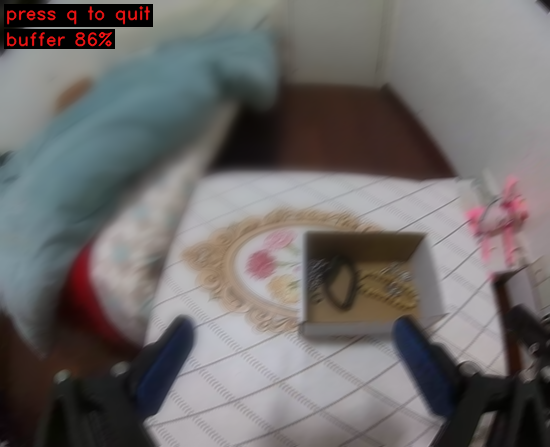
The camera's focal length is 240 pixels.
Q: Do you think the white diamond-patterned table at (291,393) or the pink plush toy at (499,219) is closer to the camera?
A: white diamond-patterned table
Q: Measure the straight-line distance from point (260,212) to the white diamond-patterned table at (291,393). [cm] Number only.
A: 29.2
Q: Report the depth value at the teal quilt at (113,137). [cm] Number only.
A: 36.5
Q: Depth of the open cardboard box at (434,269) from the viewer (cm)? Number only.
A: 25.7
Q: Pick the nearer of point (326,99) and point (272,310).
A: point (272,310)
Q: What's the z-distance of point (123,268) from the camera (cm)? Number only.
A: 34.6
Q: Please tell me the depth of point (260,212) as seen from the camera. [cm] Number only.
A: 42.3
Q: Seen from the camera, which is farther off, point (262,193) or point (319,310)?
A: point (262,193)
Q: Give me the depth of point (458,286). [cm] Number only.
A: 30.0
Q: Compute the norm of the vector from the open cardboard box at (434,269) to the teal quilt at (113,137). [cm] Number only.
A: 56.9
